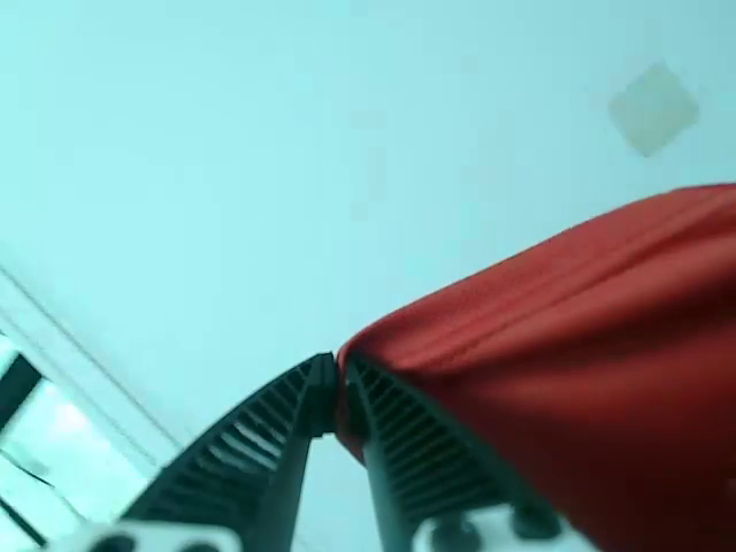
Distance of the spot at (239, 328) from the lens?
481 mm
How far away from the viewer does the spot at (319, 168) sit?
458 mm
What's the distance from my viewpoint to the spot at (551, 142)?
439 mm
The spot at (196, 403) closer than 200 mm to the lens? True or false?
false
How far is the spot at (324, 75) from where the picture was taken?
448 mm
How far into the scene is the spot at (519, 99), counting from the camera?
437 mm
